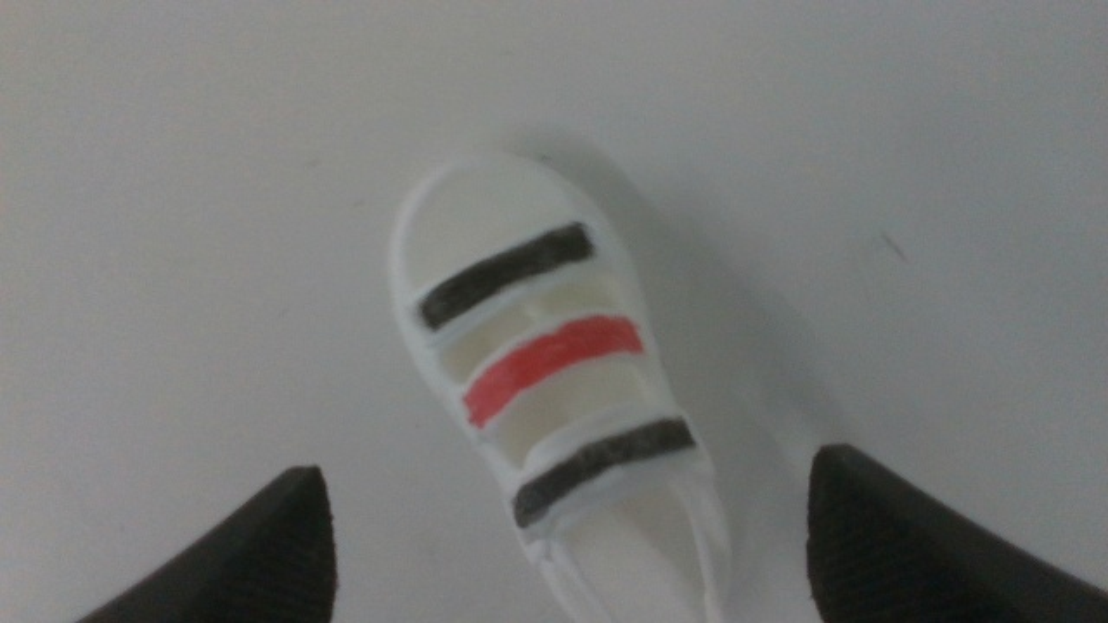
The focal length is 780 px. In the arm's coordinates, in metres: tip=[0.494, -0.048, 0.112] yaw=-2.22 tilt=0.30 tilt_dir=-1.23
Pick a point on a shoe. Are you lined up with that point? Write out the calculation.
Shoe: at (554, 398)
Going straight down, the gripper lands at: (537, 436)
Error right in the picture: about 0.005 m
Error up in the picture: about 0.007 m
Picture right, in the arm's axes = (cos(yaw), sin(yaw)) = (cos(-2.22), sin(-2.22)) = (-0.605, -0.797)
Picture up, in the arm's axes = (-sin(yaw), cos(yaw)) = (0.797, -0.605)
Move = error right * picture right + error up * picture up = 0.005 * (-0.605, -0.797) + 0.007 * (0.797, -0.605) = (0.003, -0.008) m
New position = tip + move = (0.494, -0.048) + (0.003, -0.008) = (0.497, -0.056) m
Length of the move = sqrt(0.003^2 + (-0.008)^2) = 0.009 m
Lined up (within 0.02 m)? 0.009 < 0.02, so yes
